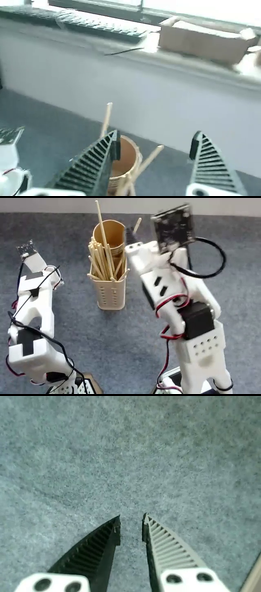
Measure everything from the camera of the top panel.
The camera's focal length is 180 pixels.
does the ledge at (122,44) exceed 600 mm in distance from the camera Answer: No
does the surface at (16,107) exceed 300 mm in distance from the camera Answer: Yes
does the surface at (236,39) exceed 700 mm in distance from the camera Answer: No
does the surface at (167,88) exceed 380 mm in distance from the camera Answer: Yes
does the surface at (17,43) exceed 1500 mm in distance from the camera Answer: No
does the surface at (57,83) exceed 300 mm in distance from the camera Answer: Yes
